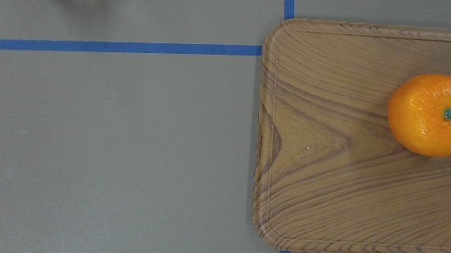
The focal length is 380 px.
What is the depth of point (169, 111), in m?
0.365
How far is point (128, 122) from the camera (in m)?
0.363
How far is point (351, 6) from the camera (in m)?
0.376
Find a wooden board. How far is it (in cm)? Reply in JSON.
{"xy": [343, 202], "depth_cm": 35.0}
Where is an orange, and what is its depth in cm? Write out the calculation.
Location: (434, 115)
Opposite edges: (434, 74), (434, 157)
Size in pixels = 157 - 74 = 83 px
Physical size: about 6.9 cm
Distance = focal length * physical size / size in pixels = 380 * 6.9 / 83 = 31.6 cm
